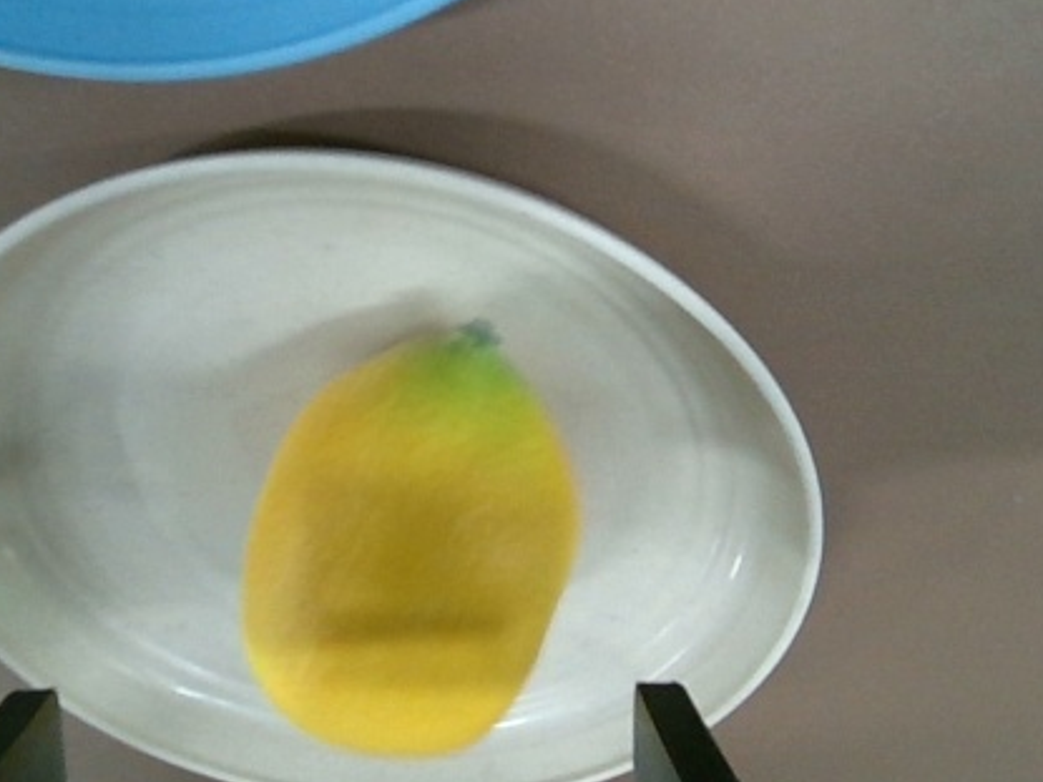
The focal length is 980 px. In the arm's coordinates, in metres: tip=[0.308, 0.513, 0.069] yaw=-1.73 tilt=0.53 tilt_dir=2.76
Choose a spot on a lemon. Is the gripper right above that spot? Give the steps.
Lemon: pixel (410, 554)
Spot straight below the gripper: (362, 643)
Error right in the image ~ 0.007 m
Error up in the image ~ 0.013 m
Image right, in the arm's axes = (cos(yaw), sin(yaw)) = (cos(-1.73), sin(-1.73)) = (-0.159, -0.987)
Image up, in the arm's axes = (-sin(yaw), cos(yaw)) = (0.987, -0.159)
Move = error right * image right + error up * image up = 0.007 * (-0.159, -0.987) + 0.013 * (0.987, -0.159) = (0.012, -0.009) m
Goal = tip + move = (0.308, 0.513) + (0.012, -0.009) = (0.320, 0.504) m
Length of the move = sqrt(0.012**2 + (-0.009)**2) = 0.015 m
Lined up (within 0.02 m)? 0.015 < 0.02, so yes
